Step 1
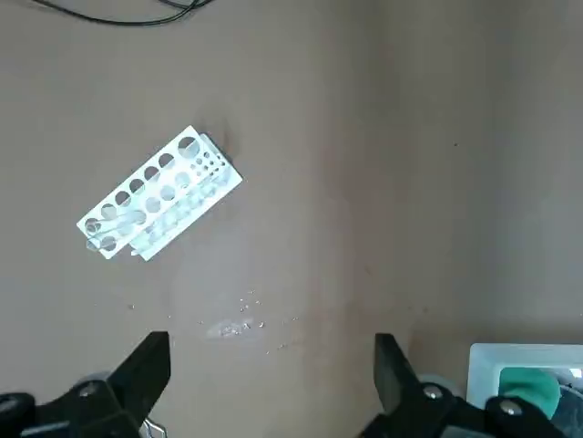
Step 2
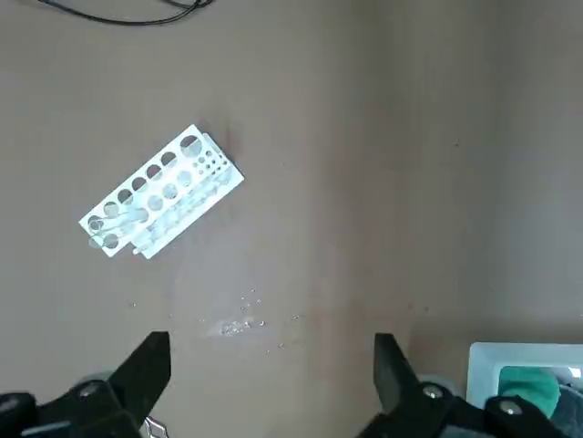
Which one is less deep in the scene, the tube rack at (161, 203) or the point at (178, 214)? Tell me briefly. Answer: That's the tube rack at (161, 203).
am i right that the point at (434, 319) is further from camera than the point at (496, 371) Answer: Yes
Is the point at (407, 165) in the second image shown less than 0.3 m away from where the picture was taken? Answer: No
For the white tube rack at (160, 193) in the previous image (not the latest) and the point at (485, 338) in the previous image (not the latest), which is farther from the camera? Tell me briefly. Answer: Looks like the point at (485, 338) in the previous image (not the latest).
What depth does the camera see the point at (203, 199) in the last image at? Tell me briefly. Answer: Depth: 0.598 m.
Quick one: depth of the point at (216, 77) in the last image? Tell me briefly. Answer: It's 0.580 m away.
